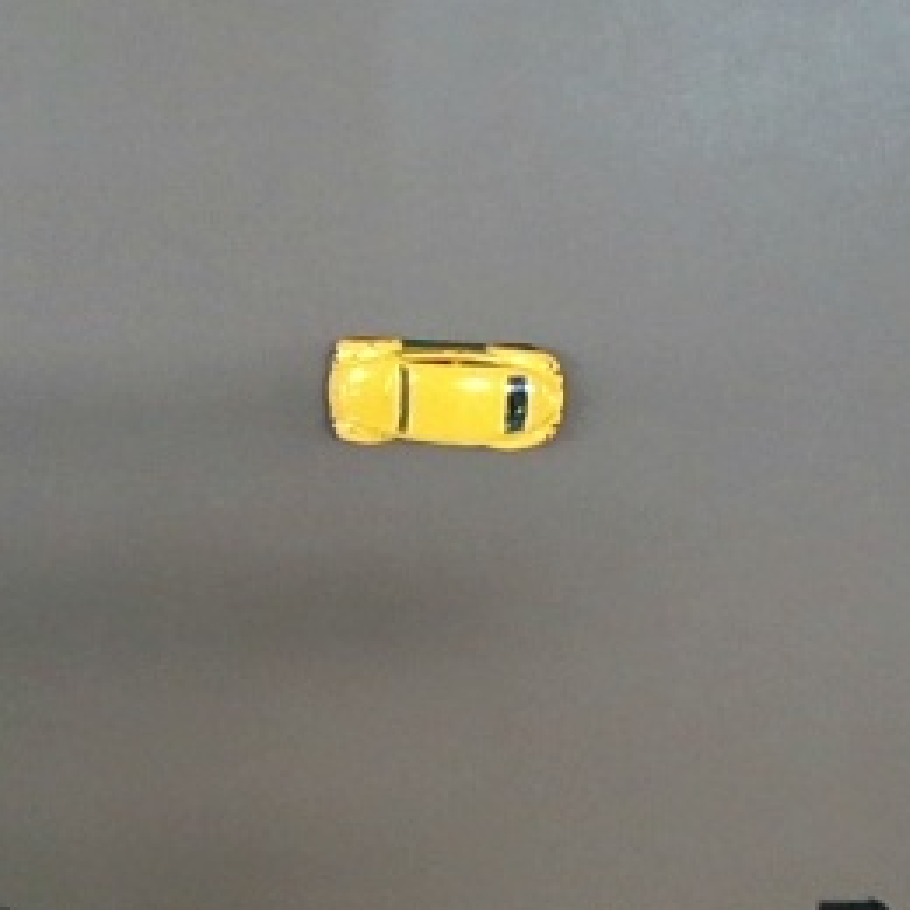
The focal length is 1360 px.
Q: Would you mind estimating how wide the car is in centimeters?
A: 4 centimeters
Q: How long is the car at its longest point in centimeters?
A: 10 centimeters
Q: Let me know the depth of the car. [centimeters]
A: 59 centimeters
